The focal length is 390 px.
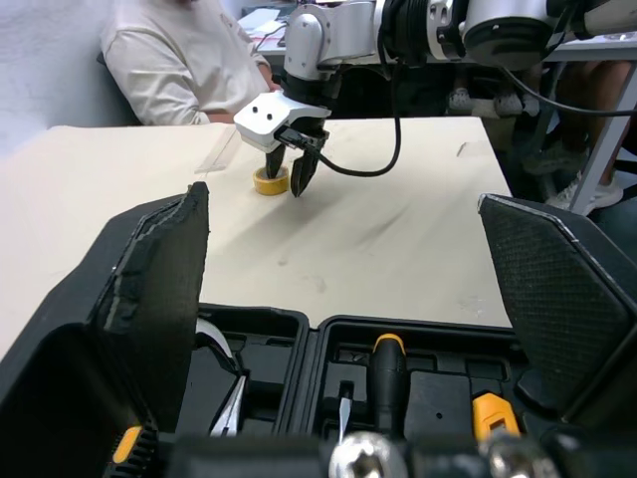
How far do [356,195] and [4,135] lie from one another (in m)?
0.647

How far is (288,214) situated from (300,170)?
5.6 cm

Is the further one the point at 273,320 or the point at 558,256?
the point at 273,320

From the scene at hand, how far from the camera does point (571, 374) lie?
0.066 metres

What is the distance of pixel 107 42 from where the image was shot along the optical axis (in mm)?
799

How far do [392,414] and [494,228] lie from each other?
0.191 metres

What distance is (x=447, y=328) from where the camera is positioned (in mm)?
297

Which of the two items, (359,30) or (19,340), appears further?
(359,30)

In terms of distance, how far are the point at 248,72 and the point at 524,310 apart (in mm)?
1090

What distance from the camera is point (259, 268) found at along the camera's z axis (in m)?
0.408

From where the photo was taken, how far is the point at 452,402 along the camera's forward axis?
0.255m

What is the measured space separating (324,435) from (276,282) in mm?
171

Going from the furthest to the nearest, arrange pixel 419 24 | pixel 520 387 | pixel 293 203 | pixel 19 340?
1. pixel 293 203
2. pixel 419 24
3. pixel 520 387
4. pixel 19 340

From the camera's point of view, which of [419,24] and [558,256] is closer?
[558,256]

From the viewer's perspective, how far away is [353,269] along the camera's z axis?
1.292ft

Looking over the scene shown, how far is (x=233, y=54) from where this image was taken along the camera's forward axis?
100.7cm

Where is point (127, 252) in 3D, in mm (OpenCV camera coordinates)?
(-31, 2, 62)

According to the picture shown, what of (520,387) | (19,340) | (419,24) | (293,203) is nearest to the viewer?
(19,340)

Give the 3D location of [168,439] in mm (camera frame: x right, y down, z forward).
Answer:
(-27, 36, 70)

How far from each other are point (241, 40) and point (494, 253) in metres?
1.099

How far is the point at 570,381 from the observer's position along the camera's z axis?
0.066m

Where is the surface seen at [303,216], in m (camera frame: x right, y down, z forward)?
(-0.020, -0.026, 0.477)

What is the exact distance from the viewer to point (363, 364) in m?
0.283
